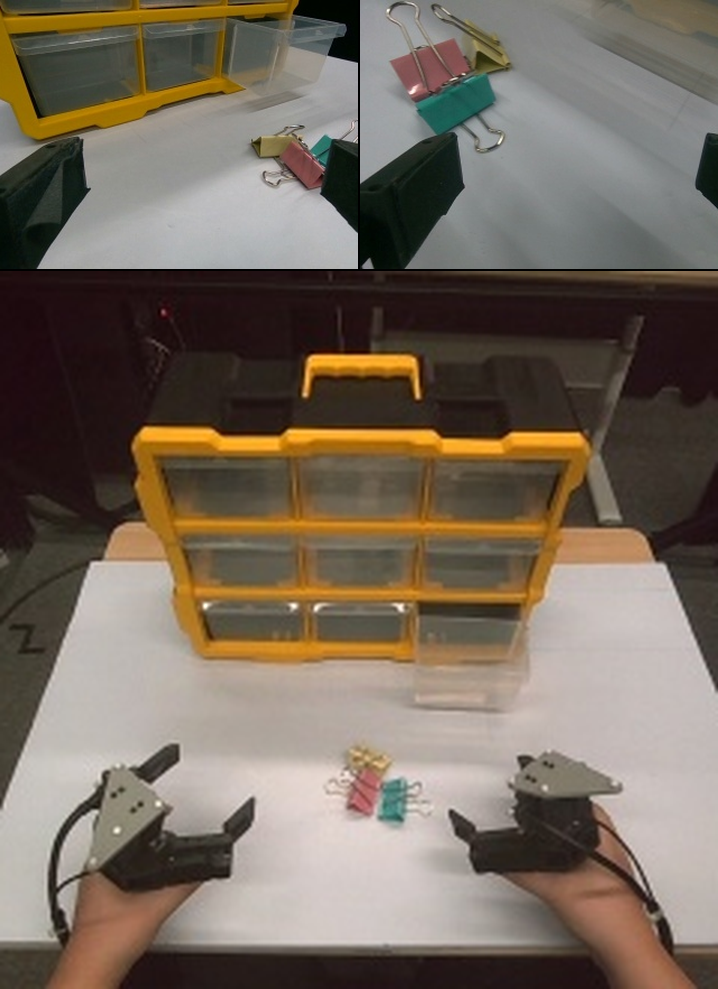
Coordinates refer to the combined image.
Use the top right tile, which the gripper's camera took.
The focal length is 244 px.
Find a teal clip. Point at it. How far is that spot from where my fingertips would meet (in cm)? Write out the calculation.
Where the fingertips would meet: pixel (577, 153), depth ~ 11.2 cm
Teal clip: pixel (456, 103), depth ~ 13.8 cm
Ahead = object depth - fingertip depth = 13.8 - 11.2 = 2.6 cm
Right of the fingertips ~ -6.7 cm
Down from the fingertips ~ -2.6 cm
Straight-line distance = sqrt(ahead**2 + right**2 + down**2) = sqrt(2.6**2 + (-6.7)**2 + (-2.6)**2) = 7.6 cm
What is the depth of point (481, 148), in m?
0.138
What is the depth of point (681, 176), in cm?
13.3
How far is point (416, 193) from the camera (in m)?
0.060
